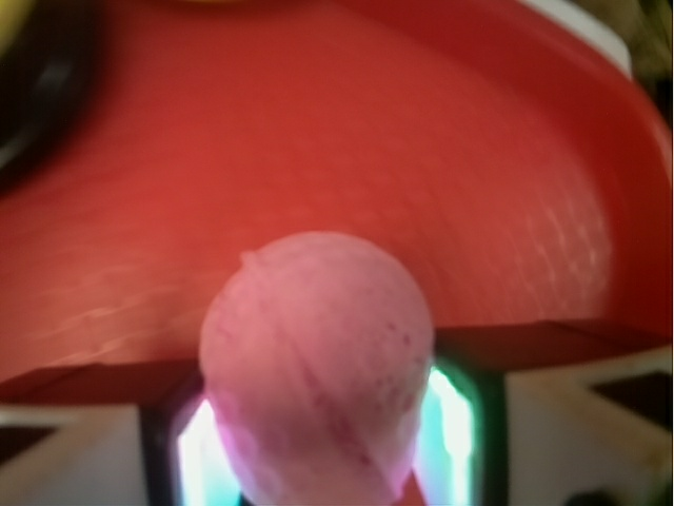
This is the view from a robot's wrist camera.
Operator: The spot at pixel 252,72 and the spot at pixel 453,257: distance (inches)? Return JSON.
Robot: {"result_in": 3}
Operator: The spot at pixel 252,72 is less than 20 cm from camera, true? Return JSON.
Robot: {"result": true}
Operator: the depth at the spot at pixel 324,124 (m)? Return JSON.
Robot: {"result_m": 0.10}
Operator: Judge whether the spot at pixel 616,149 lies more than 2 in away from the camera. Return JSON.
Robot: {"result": true}
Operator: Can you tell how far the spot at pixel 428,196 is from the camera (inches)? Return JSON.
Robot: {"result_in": 4}
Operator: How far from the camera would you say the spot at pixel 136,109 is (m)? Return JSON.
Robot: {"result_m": 0.09}
